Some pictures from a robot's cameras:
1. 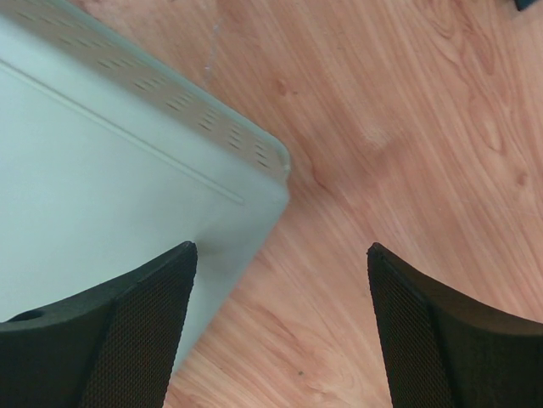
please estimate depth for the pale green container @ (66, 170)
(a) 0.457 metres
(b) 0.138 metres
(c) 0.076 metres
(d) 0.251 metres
(b)
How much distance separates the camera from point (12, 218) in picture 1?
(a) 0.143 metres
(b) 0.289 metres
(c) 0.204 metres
(a)
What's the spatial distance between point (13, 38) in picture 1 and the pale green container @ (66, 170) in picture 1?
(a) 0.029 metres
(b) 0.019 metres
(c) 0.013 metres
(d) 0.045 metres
(d)
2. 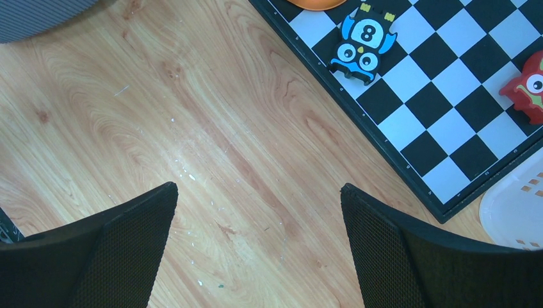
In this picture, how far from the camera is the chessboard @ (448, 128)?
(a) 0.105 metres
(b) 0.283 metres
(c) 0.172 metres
(b)
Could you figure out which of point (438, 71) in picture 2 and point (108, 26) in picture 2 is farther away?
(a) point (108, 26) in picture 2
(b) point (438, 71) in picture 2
(a)
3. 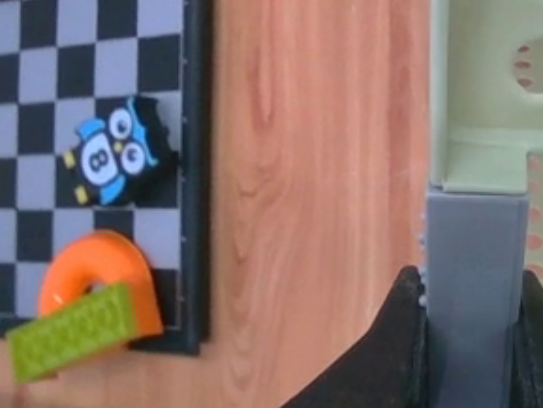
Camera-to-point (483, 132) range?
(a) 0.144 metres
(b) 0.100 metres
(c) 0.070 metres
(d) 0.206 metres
(b)
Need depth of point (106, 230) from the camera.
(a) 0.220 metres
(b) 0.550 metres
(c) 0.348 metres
(b)
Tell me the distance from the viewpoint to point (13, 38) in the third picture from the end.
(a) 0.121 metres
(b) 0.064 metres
(a)
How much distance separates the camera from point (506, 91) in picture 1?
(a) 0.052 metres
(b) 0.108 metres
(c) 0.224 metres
(c)
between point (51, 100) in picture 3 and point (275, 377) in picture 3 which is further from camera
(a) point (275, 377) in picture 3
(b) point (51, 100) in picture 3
(b)
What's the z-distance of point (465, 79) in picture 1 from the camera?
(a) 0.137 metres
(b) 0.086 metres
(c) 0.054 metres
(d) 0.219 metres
(d)
